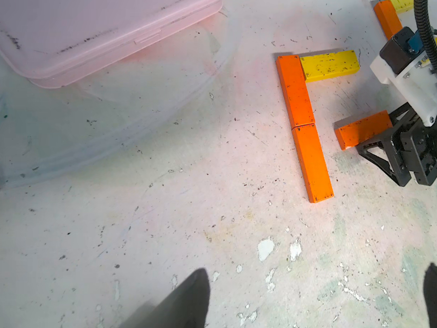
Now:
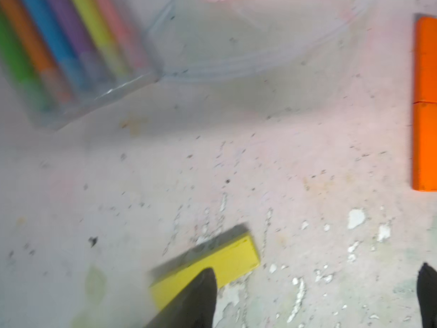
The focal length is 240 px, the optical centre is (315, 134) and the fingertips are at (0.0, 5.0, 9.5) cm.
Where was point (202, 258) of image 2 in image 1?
out of view
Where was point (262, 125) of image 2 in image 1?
[145, 195]
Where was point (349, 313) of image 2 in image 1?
out of view
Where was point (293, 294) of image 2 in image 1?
out of view
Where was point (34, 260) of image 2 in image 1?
out of view
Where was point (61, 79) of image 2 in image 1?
out of view
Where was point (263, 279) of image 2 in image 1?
out of view
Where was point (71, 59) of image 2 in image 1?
out of view
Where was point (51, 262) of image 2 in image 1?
out of view
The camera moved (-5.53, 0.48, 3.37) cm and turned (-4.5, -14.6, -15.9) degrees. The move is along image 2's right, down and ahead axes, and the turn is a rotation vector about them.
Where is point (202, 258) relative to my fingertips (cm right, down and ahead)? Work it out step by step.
In image 1: out of view, so can't triangulate
Depth by eye ≈ 21.0 cm
Right of the camera ≈ -9.9 cm
Down from the camera ≈ 10.0 cm
From the fingertips = (right, down, depth) − fingertips = (-9.9, 10.0, 21.0) − (0.0, 5.0, 9.5) = (-9.9, 5.0, 11.5) cm
If I closed now, would that point be between the fingertips? no
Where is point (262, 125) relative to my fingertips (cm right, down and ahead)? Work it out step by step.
In image 1: (145, 195)
Lens distortion: small
Corrected for the turn = (145, 195) rotated by (4.5, 14.6, 15.9) degrees = (219, 135)
Disparity in x = 219 − 262 = -43 px
Pixels from centre = 219 − 315 = -96 px
Depth = (focal length × move right − pixels from centre × move ahead) / disparity = (240 × (-5.53) − (-96) × 3.37) / (-43) = (-1327.2 − (-323.52)) / (-43) = -1003.68 / (-43) = 23.3 cm
Right of the camera = (x − centre x) × depth / focal length = (262 − 315) × 23.3 / 240 = -5.1 cm
Down from the camera = (y − centre y) × depth / focal length = (125 − 134) × 23.3 / 240 = -0.9 cm
From the fingertips = (right, down, depth) − fingertips = (-5.1, -0.9, 23.3) − (0.0, 5.0, 9.5) = (-5.1, -5.9, 13.8) cm
If I closed now, would that point be between the fingertips? no
